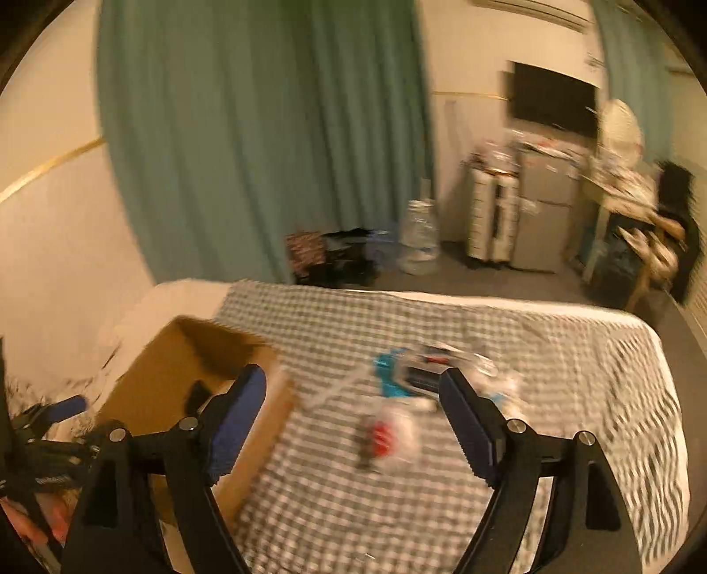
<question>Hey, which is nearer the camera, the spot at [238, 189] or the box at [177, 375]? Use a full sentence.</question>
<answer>Comparing how far the spot at [238, 189] and the box at [177, 375] are from the camera, the nearer is the box at [177, 375].</answer>
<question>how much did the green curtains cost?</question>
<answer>Can't tell the price of the curtains from a photo.</answer>
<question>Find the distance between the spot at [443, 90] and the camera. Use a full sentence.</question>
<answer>From the viewpoint of this photo, the spot at [443, 90] is 140 centimeters away.</answer>
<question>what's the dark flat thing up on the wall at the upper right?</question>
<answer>A wall-mounted TV or screen</answer>
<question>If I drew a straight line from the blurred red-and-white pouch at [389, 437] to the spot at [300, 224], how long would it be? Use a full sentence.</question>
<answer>A string stretched from the blurred red-and-white pouch at [389, 437] to the spot at [300, 224] would measure 185 centimeters.</answer>
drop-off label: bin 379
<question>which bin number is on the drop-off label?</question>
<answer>Bin 379</answer>
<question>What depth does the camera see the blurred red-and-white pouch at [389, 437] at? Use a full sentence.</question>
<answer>The distance from the camera to the blurred red-and-white pouch at [389, 437] is 30 centimeters.</answer>
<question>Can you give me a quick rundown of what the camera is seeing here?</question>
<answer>It's an indoor room seen past a pair of dark gripper fingers, with a checked cloth covering a large flat surface that looks like a bed. An open container and a small cluster of items sit on the cloth. Curtains, furniture and some household clutter are in the background, and the image is fairly blurry.</answer>
